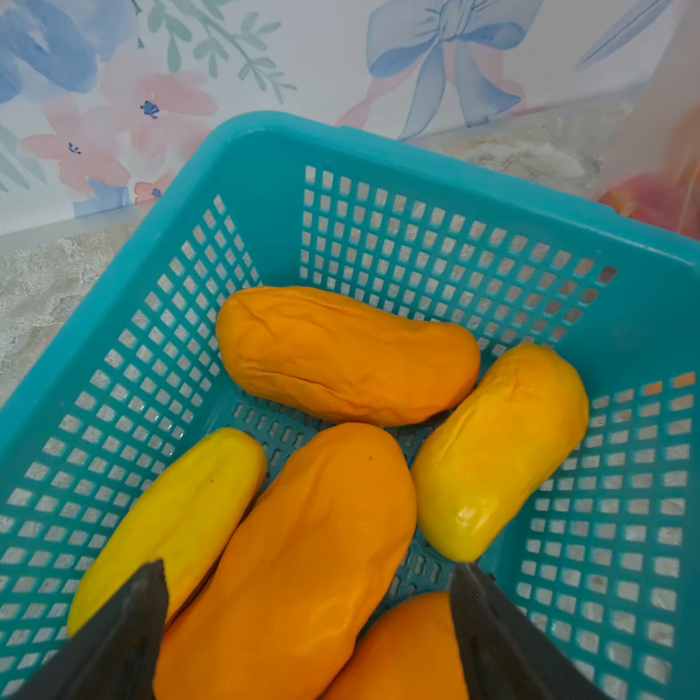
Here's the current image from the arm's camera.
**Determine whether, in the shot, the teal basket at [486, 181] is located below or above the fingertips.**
The teal basket at [486, 181] appears above the fingertips in the shot.

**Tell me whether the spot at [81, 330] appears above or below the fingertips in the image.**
The spot at [81, 330] appears above the fingertips in the image.

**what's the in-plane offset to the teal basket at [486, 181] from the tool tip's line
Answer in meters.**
It needs 0.086m right and 0.073m up.

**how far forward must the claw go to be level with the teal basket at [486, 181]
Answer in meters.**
0.144m or so.

